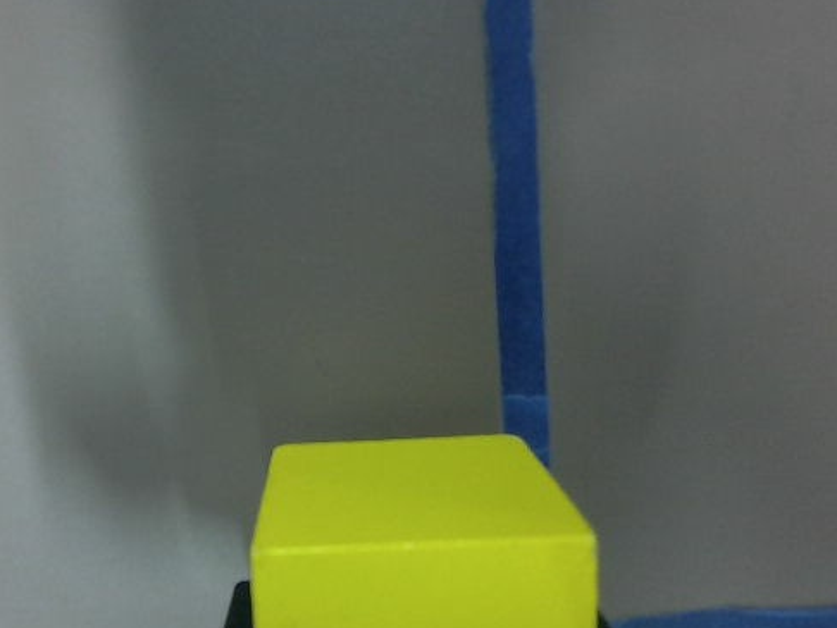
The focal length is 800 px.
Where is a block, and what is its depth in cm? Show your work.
Position in the image: (424, 594)
Edges: (252, 591), (596, 591)
Apparent span = 596 - 252 = 344 px
Physical span ≈ 4.9 cm
Distance from the camera = focal length * physical span / apparent span = 800 * 4.9 / 344 = 11.4 cm
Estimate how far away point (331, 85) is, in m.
0.162
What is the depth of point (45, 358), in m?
0.170
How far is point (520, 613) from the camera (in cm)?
11.4
